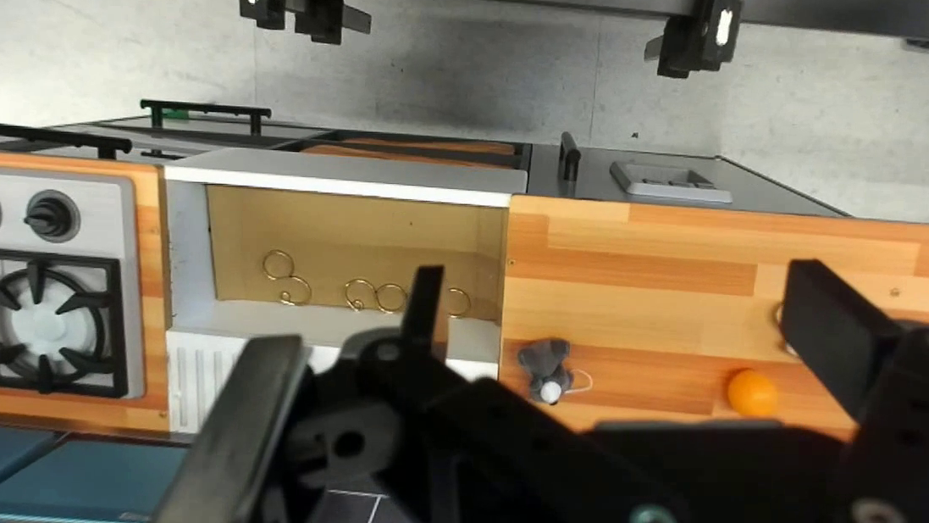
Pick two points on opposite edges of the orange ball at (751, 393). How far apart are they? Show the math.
Actual span ≈ 4.6 cm
Endpoints: (727, 393), (776, 393)
Span in pixels = 776 − 727 = 49 px
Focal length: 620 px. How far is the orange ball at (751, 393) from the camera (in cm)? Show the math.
Distance from the camera = focal length × actual span ÷ span in pixels = 620 × 4.6 ÷ 49 = 58.2 cm
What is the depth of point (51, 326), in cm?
62.6
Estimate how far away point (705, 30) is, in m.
0.38
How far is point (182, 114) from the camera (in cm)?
104.9
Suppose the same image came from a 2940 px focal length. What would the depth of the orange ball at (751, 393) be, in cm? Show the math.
Distance from the camera = focal length × actual span ÷ span in pixels = 2940 × 4.6 ÷ 49 = 276.0 cm
